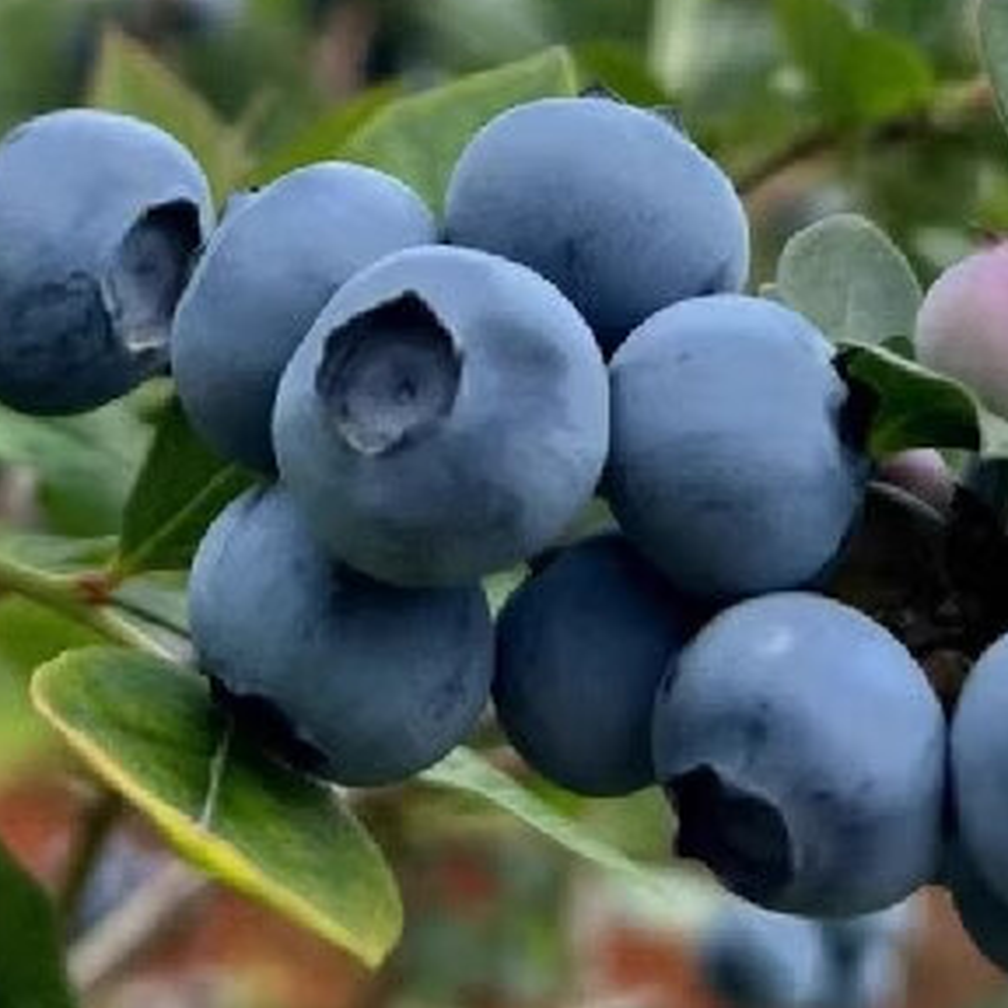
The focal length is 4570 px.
(1) Tell me how far into the scene the blueberry seen at x=442, y=418 sits, measured from the camera. No need to be exact.
Solution: 22 centimeters
(2) How far away from the viewer does the cluster of blueberry seen at x=547, y=425 sit? No need to be exact.
Solution: 22 centimeters
(3) how far point x=547, y=155 from the cluster of blueberry seen at x=547, y=425
No need to be exact.
Solution: 2 centimeters
(4) Using depth, how far is point x=411, y=694 from the blueberry seen at x=442, y=418? No need to be exact.
Solution: 2 centimeters
(5) Estimate the camera's range to the oval leaf seen at x=222, y=796. No need to be exact.
Solution: 23 centimeters
(6) How far from the camera would you say point x=285, y=575 is? No need to be exact.
Solution: 23 centimeters
